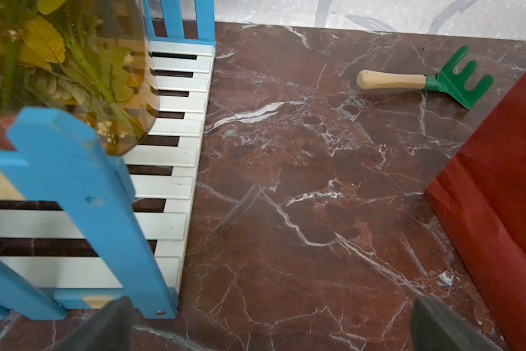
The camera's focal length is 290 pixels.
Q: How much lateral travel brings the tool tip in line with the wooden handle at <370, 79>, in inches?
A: Should be 4.7 inches right.
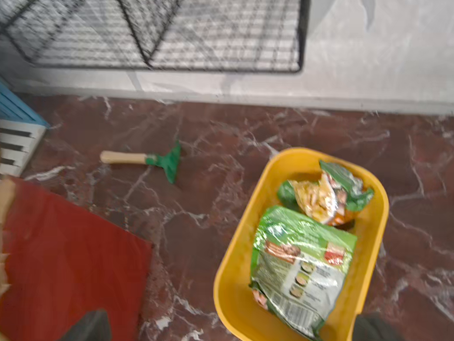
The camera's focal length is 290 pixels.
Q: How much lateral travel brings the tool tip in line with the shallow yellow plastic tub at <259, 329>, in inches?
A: Should be 1.4 inches right.
